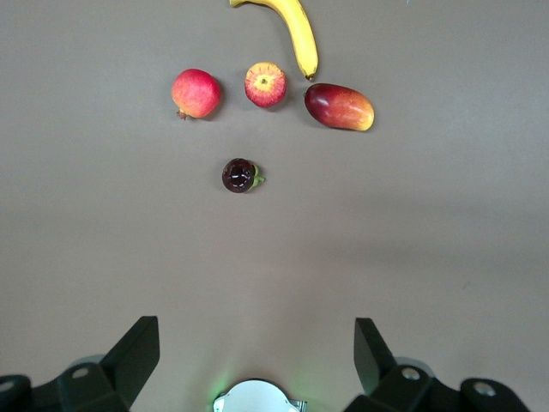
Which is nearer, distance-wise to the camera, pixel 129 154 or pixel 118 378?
pixel 118 378

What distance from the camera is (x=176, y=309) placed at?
2.283ft

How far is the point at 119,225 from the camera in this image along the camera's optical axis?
665mm

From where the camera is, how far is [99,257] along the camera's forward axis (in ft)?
2.24

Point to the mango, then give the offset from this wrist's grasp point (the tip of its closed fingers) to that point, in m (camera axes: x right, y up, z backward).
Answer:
[340, 106], offset (0.115, 0.230, -0.379)

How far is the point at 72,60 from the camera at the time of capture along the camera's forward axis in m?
0.61

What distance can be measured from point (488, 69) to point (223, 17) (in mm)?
467

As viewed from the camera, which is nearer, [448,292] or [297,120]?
[297,120]

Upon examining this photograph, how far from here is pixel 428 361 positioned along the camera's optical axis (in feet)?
2.25

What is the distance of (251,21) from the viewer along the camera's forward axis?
0.57 metres

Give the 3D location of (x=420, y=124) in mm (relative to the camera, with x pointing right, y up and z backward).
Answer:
(257, 152, -593)

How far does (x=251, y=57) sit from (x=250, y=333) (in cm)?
54.2

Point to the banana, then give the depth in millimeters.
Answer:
[296, 35], 546 millimeters

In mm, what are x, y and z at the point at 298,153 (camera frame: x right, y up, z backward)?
(40, 104, -616)

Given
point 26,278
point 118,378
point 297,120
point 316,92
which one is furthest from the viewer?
point 26,278

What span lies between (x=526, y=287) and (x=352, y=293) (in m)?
0.34

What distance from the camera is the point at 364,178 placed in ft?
2.03

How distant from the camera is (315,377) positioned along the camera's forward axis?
0.71 m

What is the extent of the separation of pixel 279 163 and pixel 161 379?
54.4cm
